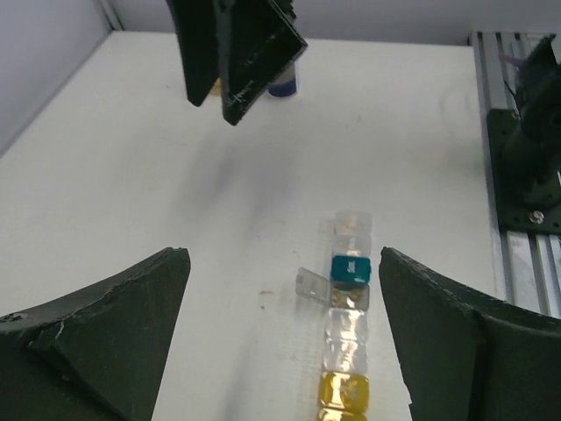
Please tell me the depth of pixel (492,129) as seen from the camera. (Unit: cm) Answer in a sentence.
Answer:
Relative to the camera, pixel (492,129) sits at a depth of 46 centimetres.
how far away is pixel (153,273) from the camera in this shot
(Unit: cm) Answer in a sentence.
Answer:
Looking through the camera, pixel (153,273) is about 11 centimetres away.
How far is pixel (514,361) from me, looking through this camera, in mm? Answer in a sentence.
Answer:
Pixel (514,361) sits 60 millimetres from the camera.
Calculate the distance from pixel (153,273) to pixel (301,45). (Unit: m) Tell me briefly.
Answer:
Straight-line distance, pixel (153,273) to pixel (301,45): 0.20 metres.
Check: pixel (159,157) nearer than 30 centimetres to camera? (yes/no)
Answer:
no
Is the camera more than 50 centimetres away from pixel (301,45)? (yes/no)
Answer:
no
